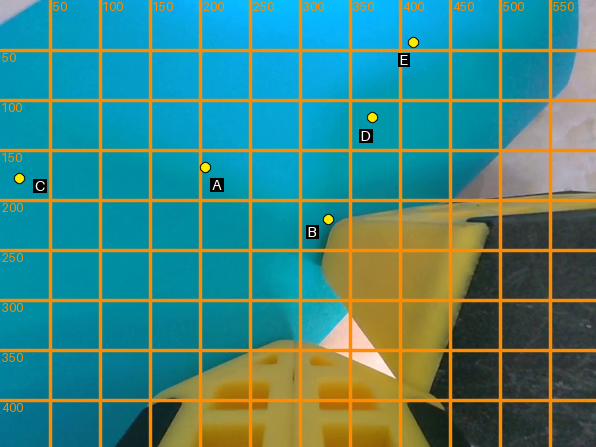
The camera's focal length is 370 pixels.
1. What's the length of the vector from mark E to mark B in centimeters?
5.1cm.
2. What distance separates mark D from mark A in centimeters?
4.6cm.
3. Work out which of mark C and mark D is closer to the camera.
Mark C.
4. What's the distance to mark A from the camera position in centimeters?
8.0cm.
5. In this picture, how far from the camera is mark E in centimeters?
9.5cm.
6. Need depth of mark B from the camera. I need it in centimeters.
9.6cm.
